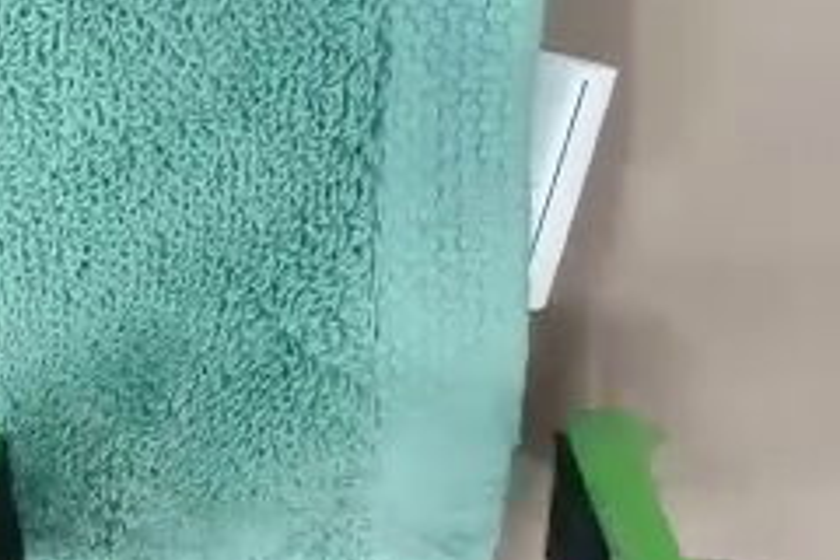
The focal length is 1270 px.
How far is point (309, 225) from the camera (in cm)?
14.7
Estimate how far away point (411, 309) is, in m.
0.150
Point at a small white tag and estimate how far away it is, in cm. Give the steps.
Position in the image: (572, 89)
Opposite edges: (528, 262), (579, 62)
Apparent size = √((579 - 528)² + (262 - 62)²) = 206 px
True size ≈ 2.5 cm
Depth = focal length × true size / apparent size = 1270 × 2.5 / 206 = 15.4 cm
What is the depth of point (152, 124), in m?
0.145
